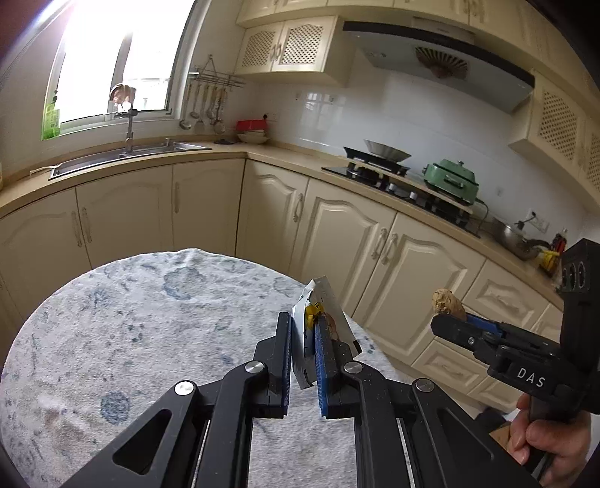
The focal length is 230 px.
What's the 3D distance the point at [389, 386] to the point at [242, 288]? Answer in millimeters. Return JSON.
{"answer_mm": 320}

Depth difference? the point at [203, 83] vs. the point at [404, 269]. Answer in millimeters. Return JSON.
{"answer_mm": 205}

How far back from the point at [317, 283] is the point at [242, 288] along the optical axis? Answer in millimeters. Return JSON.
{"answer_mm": 232}

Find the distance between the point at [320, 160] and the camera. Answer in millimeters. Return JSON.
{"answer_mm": 1307}

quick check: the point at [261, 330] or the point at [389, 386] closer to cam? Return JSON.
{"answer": "point at [389, 386]"}

